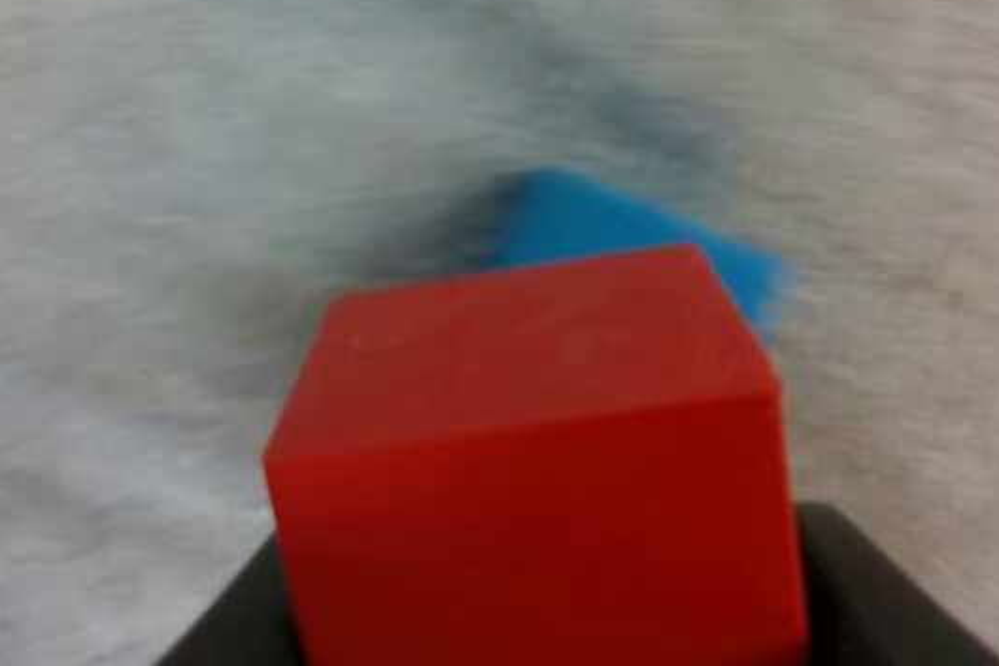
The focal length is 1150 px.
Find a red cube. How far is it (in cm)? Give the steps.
Position in the image: (539, 459)
Edge pixels: (276, 514), (784, 448)
Span in pixels = √((784 - 276)² + (514 - 448)²) = 512 px
Real span ≈ 3.7 cm
Depth = focal length × real span / span in pixels = 1150 × 3.7 / 512 = 8.3 cm
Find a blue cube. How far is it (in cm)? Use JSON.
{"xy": [622, 233], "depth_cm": 18.0}
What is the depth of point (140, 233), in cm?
20.6
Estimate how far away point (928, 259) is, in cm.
22.8
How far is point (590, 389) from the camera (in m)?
0.09
